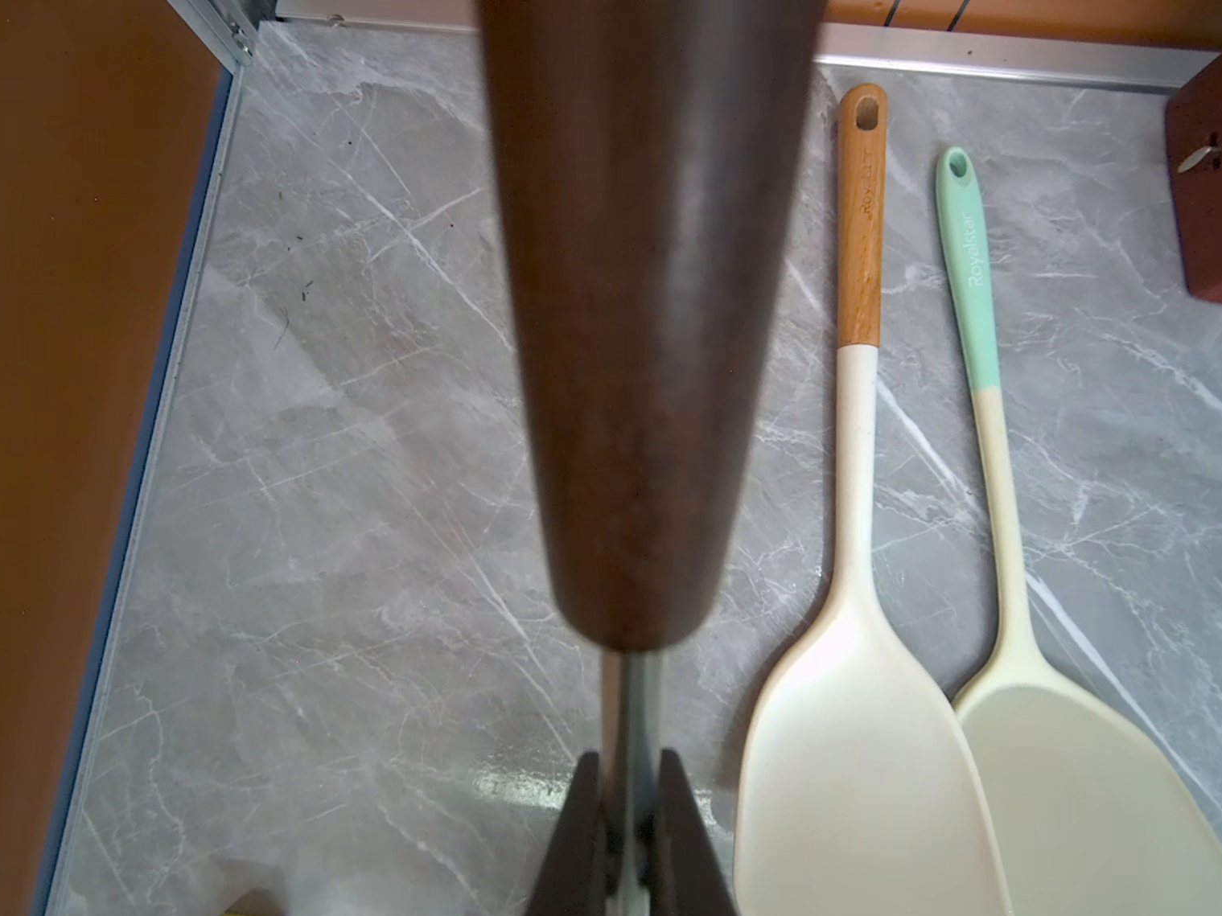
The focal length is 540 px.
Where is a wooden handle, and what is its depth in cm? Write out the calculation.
Pixel: (866, 105)
Edges: (862, 343), (863, 84)
Size in the image = √((863 - 862)² + (343 - 84)²) = 259 px
Physical size ≈ 12.0 cm
Depth = focal length × physical size / size in the image = 540 × 12.0 / 259 = 25.0 cm
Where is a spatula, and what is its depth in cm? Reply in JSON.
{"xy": [1128, 889], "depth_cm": 20.2}
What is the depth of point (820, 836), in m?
0.209
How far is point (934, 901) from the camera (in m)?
0.193
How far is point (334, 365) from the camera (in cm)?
26.3
